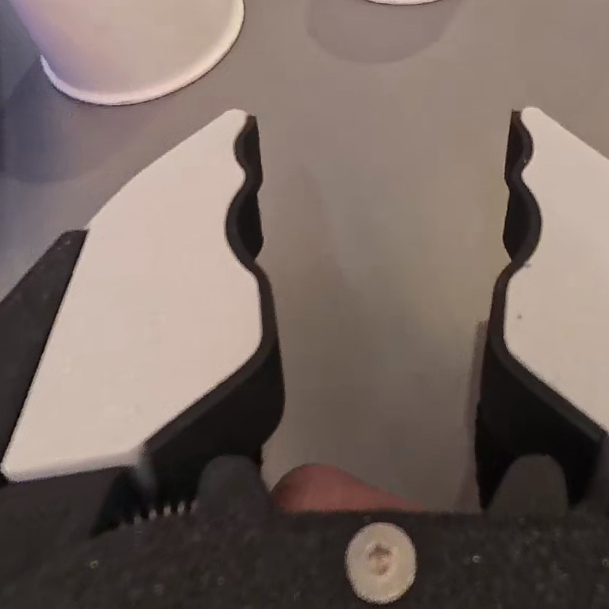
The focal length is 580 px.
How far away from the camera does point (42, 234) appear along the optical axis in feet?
0.727

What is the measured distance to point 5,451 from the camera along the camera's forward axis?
0.072 meters

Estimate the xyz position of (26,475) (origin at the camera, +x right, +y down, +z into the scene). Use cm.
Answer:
(-2.7, 1.5, 7.0)

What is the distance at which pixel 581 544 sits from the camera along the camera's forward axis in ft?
0.177

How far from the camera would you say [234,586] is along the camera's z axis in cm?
5.6

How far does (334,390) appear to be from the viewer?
0.182 m

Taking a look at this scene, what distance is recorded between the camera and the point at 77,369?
0.256 feet

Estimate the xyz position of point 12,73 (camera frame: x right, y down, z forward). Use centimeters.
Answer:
(-12.5, -10.3, 25.6)

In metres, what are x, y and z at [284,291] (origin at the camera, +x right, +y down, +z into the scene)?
(-0.005, -0.007, 0.195)

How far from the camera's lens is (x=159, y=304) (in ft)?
0.275

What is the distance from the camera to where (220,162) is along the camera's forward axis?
10.6cm

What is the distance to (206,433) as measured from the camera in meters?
0.074
